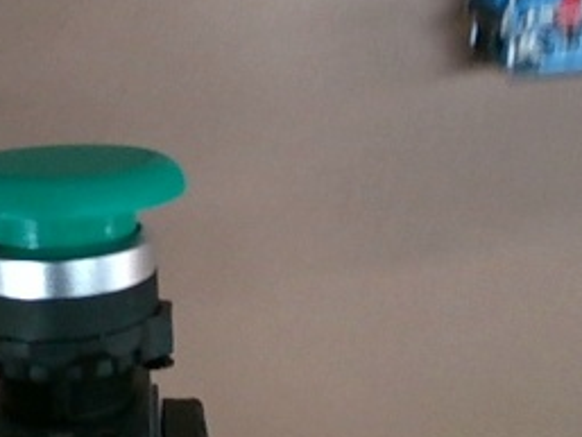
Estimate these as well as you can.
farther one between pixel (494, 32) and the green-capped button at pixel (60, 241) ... pixel (494, 32)
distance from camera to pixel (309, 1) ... 25.4 centimetres
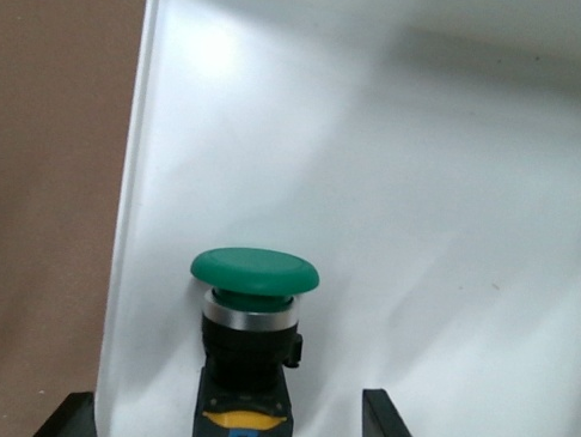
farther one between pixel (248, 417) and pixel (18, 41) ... pixel (18, 41)
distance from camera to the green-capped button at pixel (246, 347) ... 17.6 centimetres
